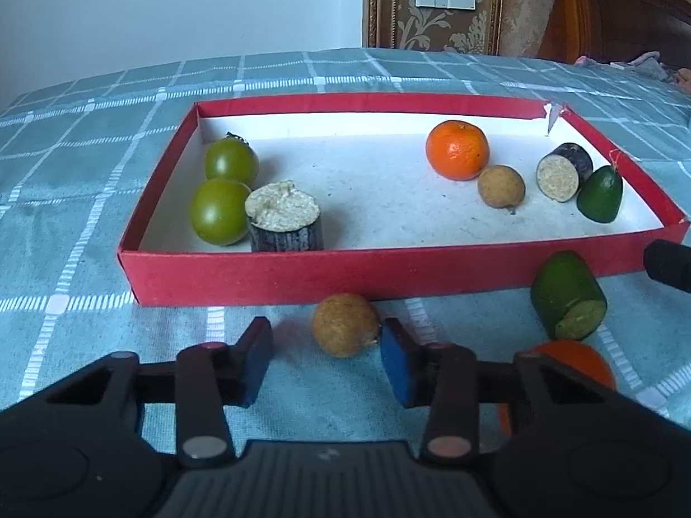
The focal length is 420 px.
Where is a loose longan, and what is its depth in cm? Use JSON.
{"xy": [344, 325], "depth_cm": 15.2}
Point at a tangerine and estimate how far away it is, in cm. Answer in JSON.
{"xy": [458, 149], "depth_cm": 25.4}
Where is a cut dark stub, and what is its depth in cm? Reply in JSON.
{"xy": [285, 225], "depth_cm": 18.0}
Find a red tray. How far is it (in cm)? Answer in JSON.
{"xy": [396, 269], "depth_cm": 17.0}
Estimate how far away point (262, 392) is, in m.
0.147
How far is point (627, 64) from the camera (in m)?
1.059
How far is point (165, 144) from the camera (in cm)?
32.4
